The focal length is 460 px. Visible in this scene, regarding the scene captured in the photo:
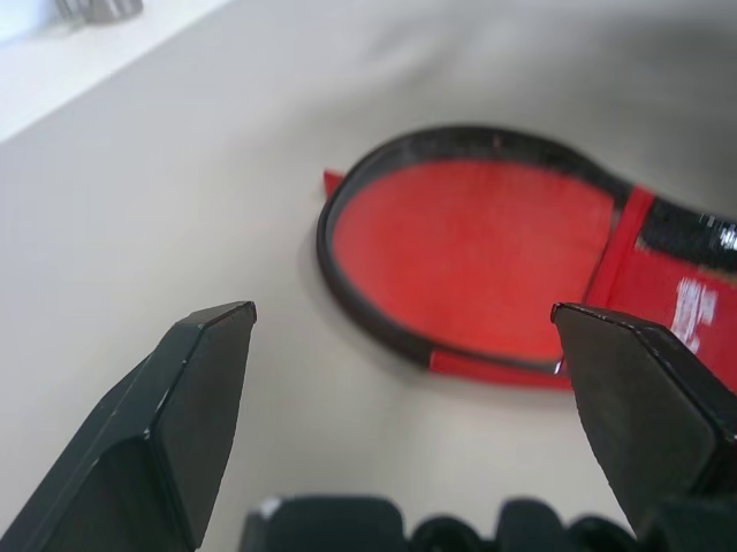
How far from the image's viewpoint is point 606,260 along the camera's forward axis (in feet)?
0.705

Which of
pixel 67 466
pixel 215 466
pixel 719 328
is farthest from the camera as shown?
pixel 719 328

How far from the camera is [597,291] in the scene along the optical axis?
0.204 metres

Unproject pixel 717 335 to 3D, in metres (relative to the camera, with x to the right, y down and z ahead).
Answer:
(0.149, 0.024, 0.191)

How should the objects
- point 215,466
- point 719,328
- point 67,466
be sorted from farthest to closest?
point 719,328 > point 215,466 > point 67,466

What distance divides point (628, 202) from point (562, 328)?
167 mm

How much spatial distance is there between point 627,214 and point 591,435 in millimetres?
180

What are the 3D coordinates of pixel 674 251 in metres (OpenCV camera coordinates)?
(0.154, -0.014, 0.226)

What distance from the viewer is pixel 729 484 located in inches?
2.27

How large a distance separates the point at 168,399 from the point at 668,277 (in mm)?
224

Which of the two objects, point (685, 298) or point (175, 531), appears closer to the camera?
point (175, 531)

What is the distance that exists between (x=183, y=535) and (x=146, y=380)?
0.077ft

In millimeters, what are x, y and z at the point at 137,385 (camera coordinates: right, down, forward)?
(-33, 15, 64)

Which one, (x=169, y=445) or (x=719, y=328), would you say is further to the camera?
(x=719, y=328)

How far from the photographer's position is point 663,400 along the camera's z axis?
6.7cm

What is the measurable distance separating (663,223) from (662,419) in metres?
0.205

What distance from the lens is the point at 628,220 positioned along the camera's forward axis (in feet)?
0.747

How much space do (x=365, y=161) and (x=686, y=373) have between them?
0.736 feet

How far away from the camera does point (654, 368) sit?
0.069 m

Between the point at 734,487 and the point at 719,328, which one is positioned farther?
the point at 719,328

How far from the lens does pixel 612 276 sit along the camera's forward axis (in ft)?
0.687

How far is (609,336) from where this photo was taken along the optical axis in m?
0.083

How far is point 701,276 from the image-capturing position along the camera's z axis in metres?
0.209
